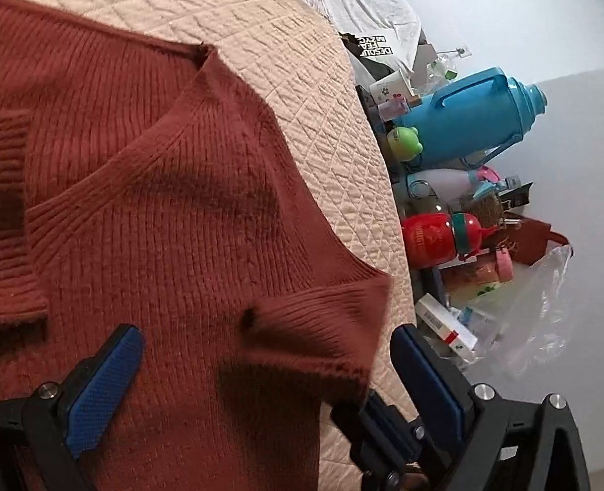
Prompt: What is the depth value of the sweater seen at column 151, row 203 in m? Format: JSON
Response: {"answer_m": 0.119}

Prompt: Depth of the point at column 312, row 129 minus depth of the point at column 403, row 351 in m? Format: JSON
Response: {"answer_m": 0.169}

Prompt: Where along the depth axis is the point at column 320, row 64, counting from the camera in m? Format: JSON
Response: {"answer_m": 0.332}

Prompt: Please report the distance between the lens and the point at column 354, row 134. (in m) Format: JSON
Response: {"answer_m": 0.366}

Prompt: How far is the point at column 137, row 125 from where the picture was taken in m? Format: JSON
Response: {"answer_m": 0.117}

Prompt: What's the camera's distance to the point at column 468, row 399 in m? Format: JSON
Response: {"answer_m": 0.068}

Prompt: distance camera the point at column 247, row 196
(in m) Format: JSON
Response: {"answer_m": 0.162}

